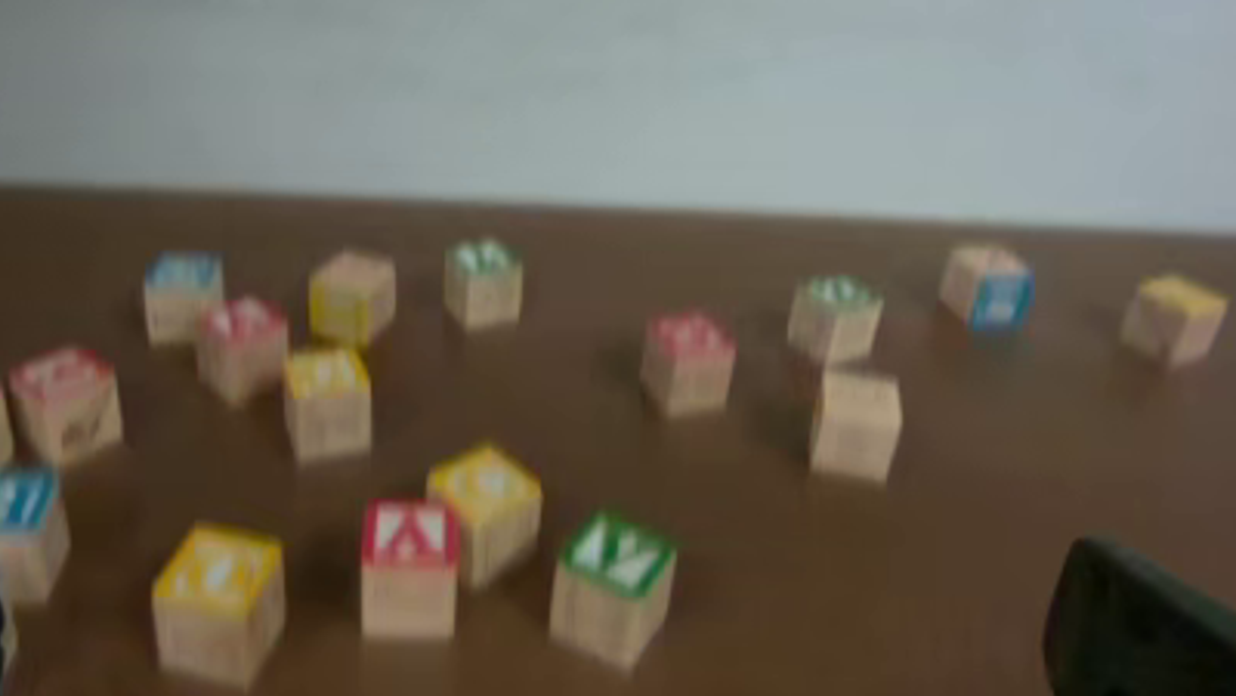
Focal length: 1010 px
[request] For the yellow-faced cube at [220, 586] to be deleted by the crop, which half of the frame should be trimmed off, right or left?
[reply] Left.
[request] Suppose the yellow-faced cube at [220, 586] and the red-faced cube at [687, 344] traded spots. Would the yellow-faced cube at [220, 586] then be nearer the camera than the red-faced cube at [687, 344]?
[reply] No.
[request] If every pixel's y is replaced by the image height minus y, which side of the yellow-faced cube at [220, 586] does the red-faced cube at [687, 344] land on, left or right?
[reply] Right.
